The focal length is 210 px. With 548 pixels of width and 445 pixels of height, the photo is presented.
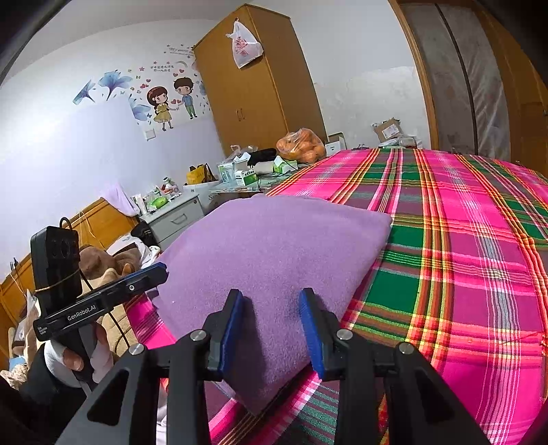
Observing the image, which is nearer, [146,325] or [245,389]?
[245,389]

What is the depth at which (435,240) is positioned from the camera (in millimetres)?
161

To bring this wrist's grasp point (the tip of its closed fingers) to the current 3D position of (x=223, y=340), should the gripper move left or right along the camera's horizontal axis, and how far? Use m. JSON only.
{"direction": "left", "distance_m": 0.021}

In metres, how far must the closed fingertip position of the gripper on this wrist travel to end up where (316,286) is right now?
0.029

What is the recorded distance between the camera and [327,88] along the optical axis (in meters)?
1.440

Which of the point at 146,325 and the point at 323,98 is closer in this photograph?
the point at 146,325

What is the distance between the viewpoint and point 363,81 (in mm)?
1205

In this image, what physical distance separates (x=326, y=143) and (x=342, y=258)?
185.9 cm

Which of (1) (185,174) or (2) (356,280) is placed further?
(1) (185,174)

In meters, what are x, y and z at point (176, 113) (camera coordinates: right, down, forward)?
(-0.853, -1.132, 1.486)

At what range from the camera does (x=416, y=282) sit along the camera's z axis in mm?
133

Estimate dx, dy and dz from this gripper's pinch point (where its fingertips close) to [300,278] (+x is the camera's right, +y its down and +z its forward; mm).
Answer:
(18, -12, 7)

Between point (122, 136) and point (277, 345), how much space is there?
183.5cm

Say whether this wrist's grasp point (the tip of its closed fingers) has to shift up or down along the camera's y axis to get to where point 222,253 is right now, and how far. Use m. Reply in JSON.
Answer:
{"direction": "up", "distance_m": 0.025}

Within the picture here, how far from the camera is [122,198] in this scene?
1.181 meters

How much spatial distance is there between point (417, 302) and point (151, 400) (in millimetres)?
161

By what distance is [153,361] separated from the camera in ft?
0.207

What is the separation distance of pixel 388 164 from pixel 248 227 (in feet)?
1.263

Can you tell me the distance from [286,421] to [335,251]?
4.74 inches

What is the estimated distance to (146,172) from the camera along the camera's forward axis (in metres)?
1.415

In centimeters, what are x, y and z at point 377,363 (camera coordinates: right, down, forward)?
(4.0, 4.6, 6.2)

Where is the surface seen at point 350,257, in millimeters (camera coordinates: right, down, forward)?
(58, 13, 147)

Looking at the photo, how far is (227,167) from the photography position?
47.52 inches

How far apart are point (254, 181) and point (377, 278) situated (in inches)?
40.53

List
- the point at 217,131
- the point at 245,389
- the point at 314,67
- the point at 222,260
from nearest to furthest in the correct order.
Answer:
the point at 245,389, the point at 222,260, the point at 314,67, the point at 217,131

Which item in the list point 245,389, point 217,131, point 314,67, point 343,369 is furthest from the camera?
point 217,131

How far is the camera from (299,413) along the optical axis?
0.275ft
